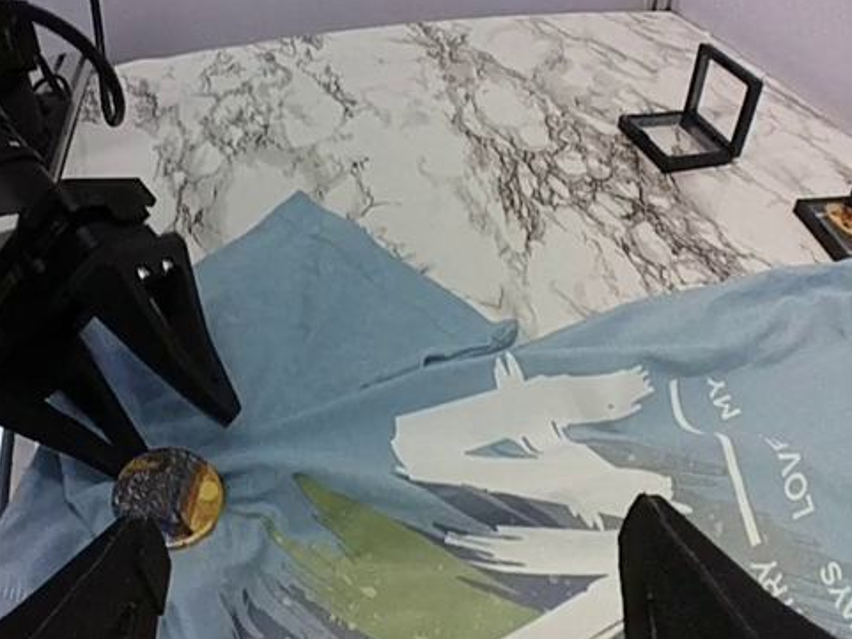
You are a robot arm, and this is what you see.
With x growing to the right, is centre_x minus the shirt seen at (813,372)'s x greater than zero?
no
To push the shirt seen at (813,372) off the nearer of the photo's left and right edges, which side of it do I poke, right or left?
left
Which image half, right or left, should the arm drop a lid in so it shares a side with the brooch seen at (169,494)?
left
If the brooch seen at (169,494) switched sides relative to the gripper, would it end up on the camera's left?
no
